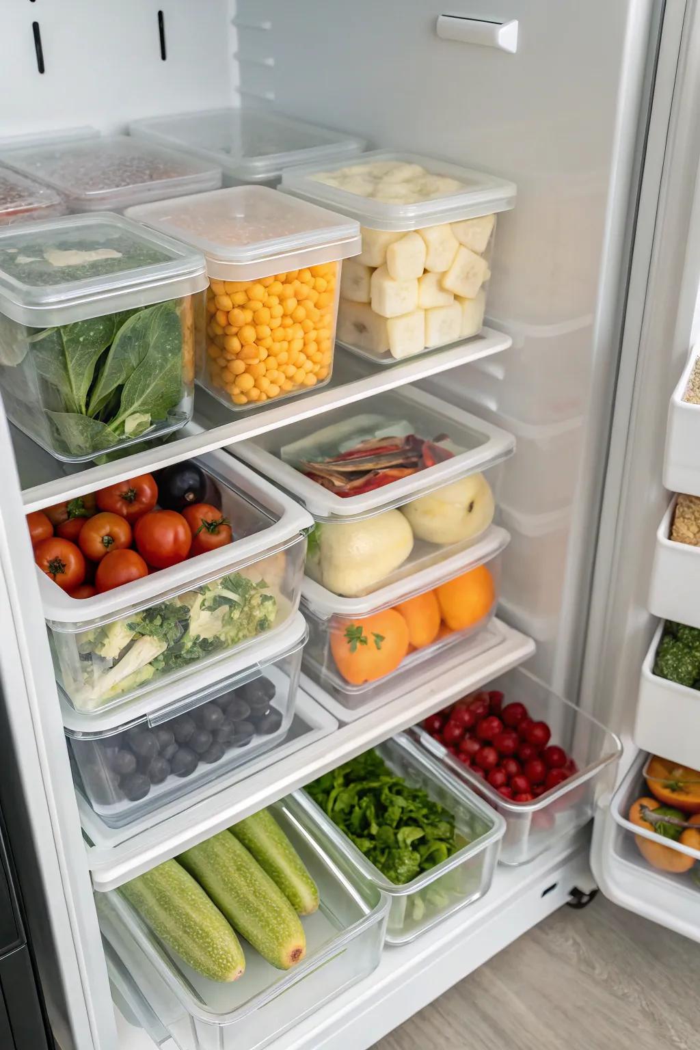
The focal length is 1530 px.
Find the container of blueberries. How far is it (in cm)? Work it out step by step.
Position in the image: (184, 732)
Edges: (78, 789), (300, 665)
Size in the image = √((300 − 78)² + (789 − 665)²) = 254 px
True size ≈ 18.0 cm
Distance = focal length × true size ÷ size in the image = 1530 × 18.0 ÷ 254 = 108.4 cm
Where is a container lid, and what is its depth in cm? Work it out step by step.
Position in the image: (184, 688)
Edges: (68, 734), (307, 638)
Size in the image = √((307 − 68)² + (734 − 638)²) = 258 px
True size ≈ 17.9 cm
Distance = focal length × true size ÷ size in the image = 1530 × 17.9 ÷ 258 = 106.2 cm
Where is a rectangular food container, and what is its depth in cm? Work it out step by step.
Position in the image: (184, 601)
Edges: (60, 685), (307, 515)
Size in the image = √((307 − 60)² + (685 − 515)²) = 300 px
True size ≈ 20.4 cm
Distance = focal length × true size ÷ size in the image = 1530 × 20.4 ÷ 300 = 104.0 cm
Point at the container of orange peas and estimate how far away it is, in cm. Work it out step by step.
Position in the image: (262, 287)
Edges: (240, 186), (286, 396)
Size in the image = √((286 − 240)² + (396 − 186)²) = 215 px
True size ≈ 14.7 cm
Distance = focal length × true size ÷ size in the image = 1530 × 14.7 ÷ 215 = 104.6 cm
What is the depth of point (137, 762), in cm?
106.2
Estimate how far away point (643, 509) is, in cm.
114.7
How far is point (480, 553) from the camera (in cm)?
122.7
